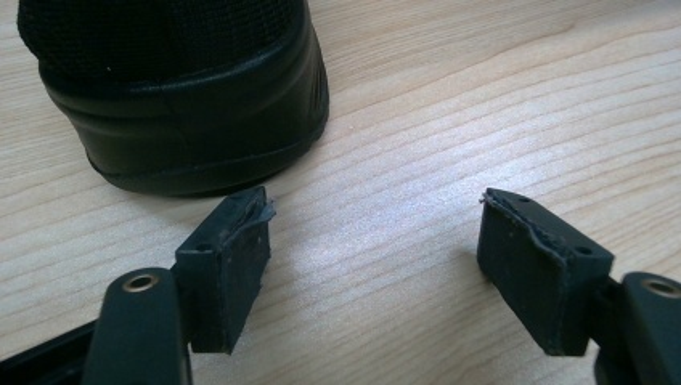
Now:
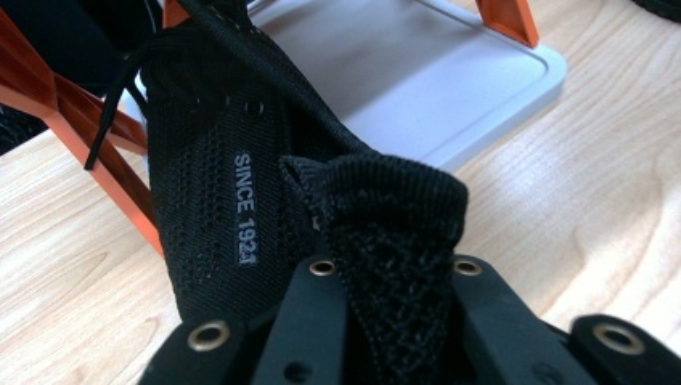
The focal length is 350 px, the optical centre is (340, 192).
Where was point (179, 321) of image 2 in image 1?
out of view
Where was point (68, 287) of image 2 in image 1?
out of view
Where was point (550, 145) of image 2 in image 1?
out of view
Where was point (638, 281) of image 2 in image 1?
out of view
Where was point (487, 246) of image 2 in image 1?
out of view
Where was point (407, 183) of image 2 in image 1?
moved
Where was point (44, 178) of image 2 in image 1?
out of view
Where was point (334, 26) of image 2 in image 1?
out of view
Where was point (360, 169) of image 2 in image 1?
moved
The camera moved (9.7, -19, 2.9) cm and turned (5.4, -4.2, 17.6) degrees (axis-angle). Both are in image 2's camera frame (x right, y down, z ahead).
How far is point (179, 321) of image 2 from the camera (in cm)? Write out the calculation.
Match in image 1: out of view, so can't triangulate
Depth by eye ≈ 17.7 cm
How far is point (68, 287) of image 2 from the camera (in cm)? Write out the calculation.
Match in image 1: out of view, so can't triangulate
Depth by eye ≈ 20.5 cm
